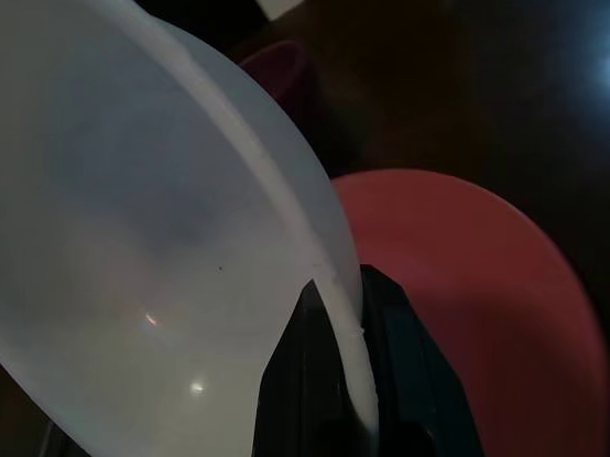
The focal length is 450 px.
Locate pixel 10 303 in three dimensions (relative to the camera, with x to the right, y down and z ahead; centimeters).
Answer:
(-10.3, 2.6, 15.5)

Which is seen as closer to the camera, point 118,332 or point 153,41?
point 153,41

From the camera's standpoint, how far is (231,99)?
0.199 feet

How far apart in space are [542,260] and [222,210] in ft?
0.393

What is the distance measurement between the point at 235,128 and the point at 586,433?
5.37 inches

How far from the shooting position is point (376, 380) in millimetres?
70

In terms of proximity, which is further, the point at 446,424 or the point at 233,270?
the point at 233,270

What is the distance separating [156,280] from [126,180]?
0.039 m

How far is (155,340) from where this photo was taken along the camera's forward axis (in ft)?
0.534

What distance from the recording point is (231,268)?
14.1 centimetres

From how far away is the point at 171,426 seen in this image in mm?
156

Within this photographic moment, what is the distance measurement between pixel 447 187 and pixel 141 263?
13.8cm

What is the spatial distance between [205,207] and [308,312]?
0.224 feet

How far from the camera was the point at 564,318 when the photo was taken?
15.4 cm

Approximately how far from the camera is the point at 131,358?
6.39 inches

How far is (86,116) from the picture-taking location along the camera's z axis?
0.406 feet

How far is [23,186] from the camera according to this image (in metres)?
0.142

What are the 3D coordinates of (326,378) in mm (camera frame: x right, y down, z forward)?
(3, 22, 68)

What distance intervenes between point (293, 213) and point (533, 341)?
0.130 metres

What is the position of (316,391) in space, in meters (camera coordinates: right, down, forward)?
(0.002, 0.024, 0.066)

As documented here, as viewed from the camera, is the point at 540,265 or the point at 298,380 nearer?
the point at 298,380
